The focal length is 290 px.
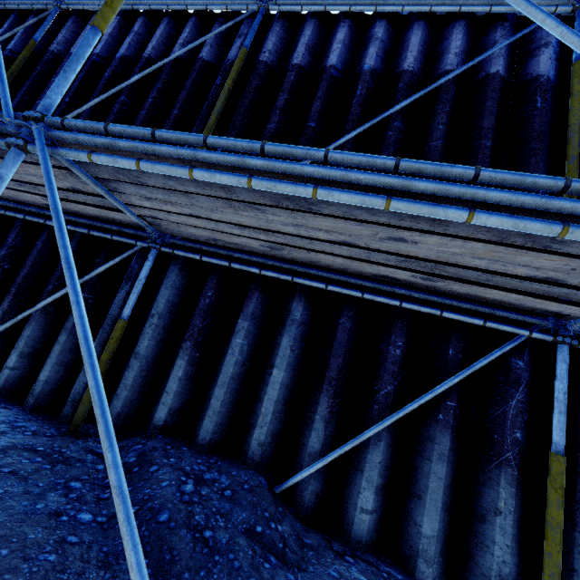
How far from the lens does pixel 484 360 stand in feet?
8.11

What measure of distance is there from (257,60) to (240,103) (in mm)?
883

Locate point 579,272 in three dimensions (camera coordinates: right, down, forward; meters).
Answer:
(1.71, -0.10, 1.72)

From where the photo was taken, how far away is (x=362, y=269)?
2543 millimetres

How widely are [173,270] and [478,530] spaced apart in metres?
3.65

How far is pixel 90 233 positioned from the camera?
138 inches

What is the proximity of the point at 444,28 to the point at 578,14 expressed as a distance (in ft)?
4.63

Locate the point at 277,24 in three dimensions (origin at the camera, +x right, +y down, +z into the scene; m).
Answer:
(-0.18, -3.94, 4.31)

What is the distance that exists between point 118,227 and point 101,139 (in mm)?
1920

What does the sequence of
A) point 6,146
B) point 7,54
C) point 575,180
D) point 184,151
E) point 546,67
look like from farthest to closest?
1. point 7,54
2. point 546,67
3. point 6,146
4. point 184,151
5. point 575,180

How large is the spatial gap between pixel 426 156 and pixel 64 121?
3.33 meters

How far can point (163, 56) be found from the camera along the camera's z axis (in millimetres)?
4707

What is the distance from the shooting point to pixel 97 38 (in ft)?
7.12

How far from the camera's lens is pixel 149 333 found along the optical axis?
123 inches

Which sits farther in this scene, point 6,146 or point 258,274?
point 258,274

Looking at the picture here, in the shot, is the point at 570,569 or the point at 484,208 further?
the point at 570,569

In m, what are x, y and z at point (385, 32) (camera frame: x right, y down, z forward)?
(1.31, -3.53, 3.97)

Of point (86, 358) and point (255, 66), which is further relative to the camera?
point (255, 66)

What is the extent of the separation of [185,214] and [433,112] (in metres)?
3.13

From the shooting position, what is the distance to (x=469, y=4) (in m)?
3.71

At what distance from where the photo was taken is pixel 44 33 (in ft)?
17.3

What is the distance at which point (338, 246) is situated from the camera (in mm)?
2305

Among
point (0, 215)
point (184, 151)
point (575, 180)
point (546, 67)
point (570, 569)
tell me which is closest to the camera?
point (575, 180)
